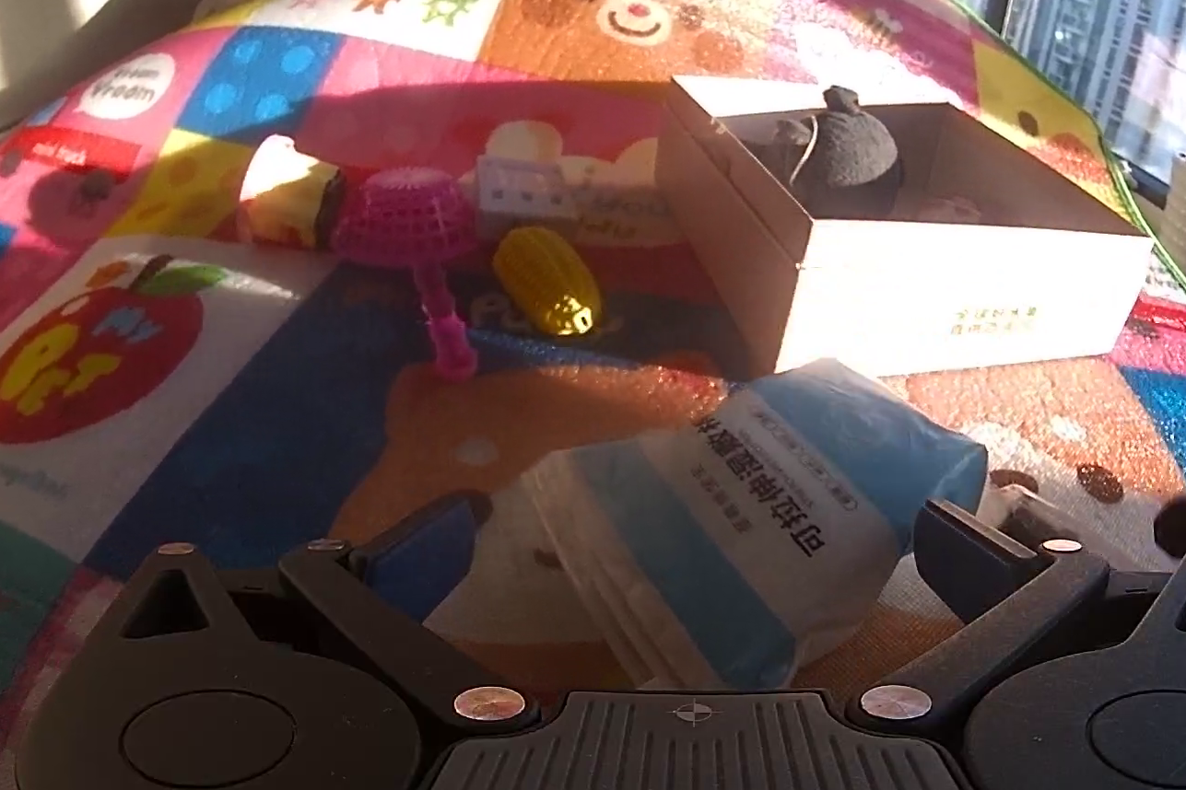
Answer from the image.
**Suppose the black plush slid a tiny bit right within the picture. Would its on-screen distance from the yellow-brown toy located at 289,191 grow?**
yes

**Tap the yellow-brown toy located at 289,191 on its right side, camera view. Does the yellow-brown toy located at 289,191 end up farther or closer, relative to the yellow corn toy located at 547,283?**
farther

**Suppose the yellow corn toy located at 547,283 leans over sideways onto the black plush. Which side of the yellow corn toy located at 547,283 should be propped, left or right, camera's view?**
right

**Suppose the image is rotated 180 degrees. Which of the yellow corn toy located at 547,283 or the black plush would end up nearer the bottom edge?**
the black plush

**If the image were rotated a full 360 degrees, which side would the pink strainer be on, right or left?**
left

